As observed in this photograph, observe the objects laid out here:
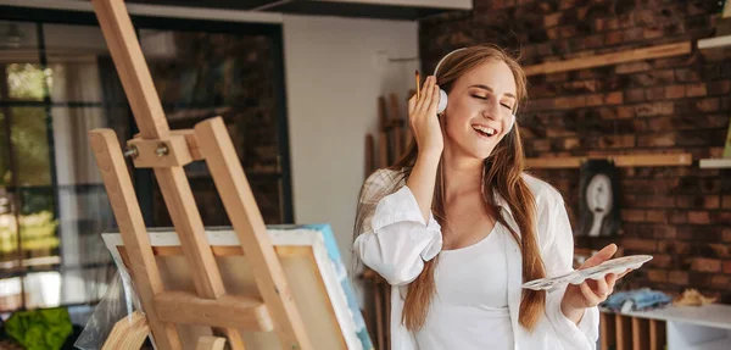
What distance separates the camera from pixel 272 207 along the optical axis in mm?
5066

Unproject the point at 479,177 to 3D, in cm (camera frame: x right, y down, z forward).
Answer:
(26, 1, 211)

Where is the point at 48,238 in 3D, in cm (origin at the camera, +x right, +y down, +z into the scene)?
(-149, 30, 428)

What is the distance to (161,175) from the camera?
1662 mm

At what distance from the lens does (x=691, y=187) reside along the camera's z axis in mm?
4055

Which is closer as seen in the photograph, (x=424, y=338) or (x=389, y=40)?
(x=424, y=338)

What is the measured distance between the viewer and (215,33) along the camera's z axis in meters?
4.84

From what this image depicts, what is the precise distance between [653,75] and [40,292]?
3.00m

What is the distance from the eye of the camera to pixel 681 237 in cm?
415

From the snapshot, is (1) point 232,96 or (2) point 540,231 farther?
(1) point 232,96

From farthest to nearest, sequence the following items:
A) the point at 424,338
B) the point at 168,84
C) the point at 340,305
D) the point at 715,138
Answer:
the point at 168,84 → the point at 715,138 → the point at 424,338 → the point at 340,305

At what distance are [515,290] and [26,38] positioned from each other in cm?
306

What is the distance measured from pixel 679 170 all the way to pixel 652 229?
1.09 feet

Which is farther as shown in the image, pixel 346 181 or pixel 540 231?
pixel 346 181

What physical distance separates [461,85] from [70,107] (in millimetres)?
2778

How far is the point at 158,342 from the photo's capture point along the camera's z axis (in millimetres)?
1854

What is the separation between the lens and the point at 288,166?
5.05 meters

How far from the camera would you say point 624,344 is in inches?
158

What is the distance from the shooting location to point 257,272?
1573mm

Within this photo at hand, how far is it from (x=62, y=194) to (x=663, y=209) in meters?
2.81

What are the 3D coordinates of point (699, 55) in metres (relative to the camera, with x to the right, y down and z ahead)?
(1.46, -0.52, 3.99)

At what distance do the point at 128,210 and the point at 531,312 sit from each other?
86 cm

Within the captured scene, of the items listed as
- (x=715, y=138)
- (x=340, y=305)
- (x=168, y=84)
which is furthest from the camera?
(x=168, y=84)
